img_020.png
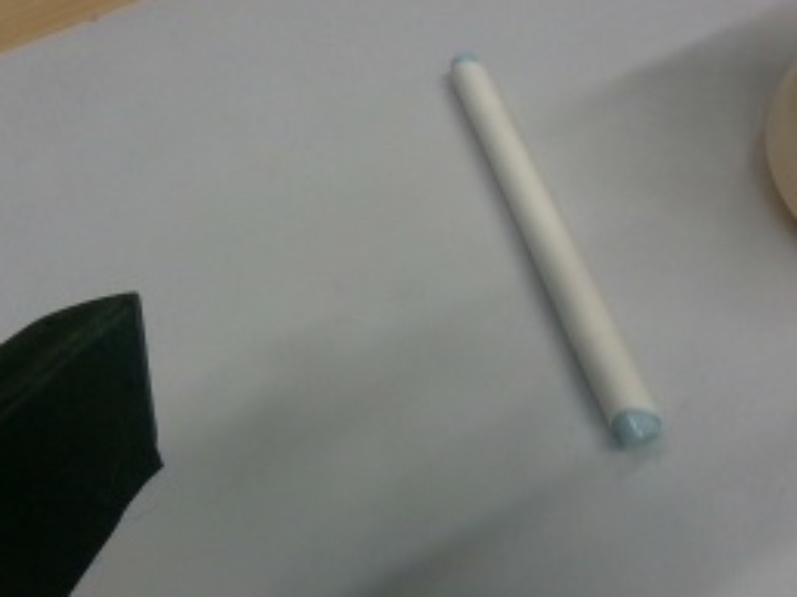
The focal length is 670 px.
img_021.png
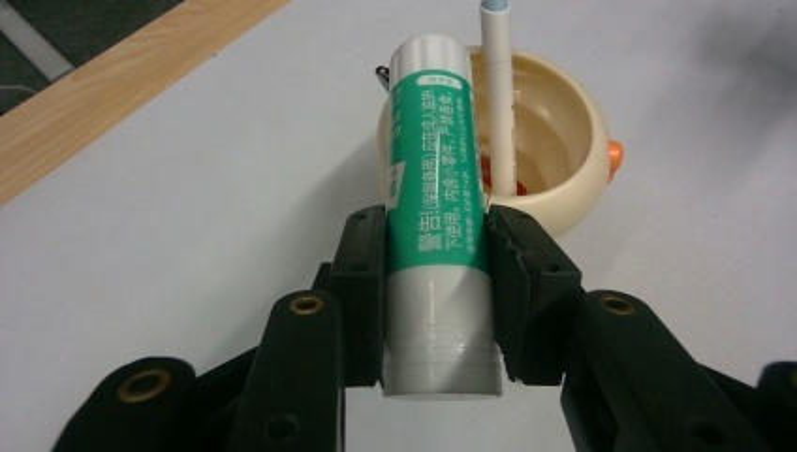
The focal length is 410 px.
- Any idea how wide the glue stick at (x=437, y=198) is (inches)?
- Somewhere near 0.9 in.
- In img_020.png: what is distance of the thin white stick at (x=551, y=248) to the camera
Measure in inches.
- 7.6 in, roughly.
